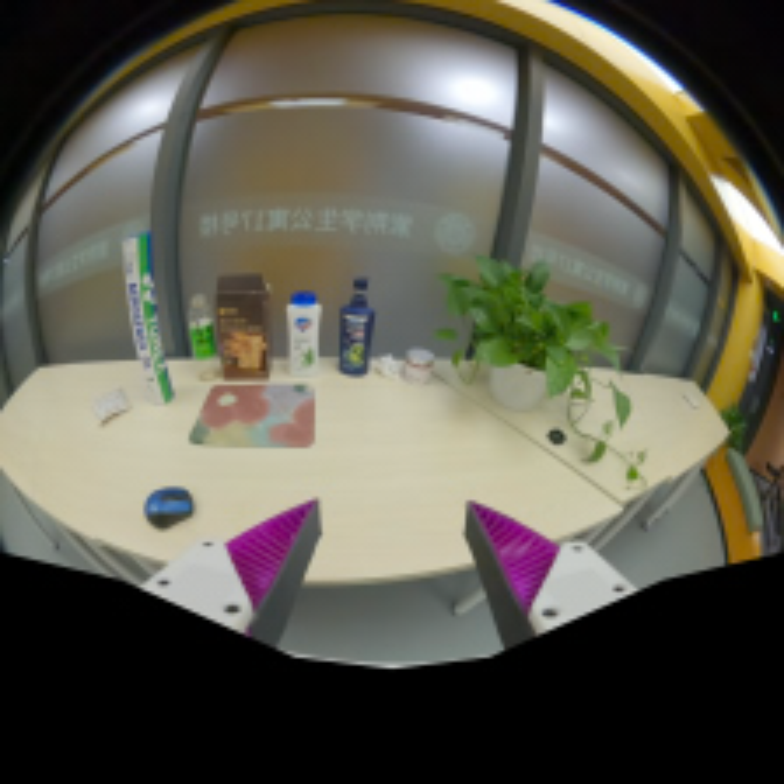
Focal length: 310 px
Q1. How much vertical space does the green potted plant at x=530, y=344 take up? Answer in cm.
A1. about 31.6 centimetres

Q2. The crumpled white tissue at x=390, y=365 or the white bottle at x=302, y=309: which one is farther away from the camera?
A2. the crumpled white tissue

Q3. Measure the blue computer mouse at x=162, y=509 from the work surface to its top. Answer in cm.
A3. about 3.7 centimetres

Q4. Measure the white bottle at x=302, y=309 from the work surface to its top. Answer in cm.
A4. about 20.2 centimetres

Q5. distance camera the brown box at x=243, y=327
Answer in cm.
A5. about 61.0 centimetres

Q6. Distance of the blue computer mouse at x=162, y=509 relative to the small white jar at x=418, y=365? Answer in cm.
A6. about 62.2 centimetres

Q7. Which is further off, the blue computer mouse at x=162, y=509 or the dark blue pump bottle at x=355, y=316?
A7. the dark blue pump bottle

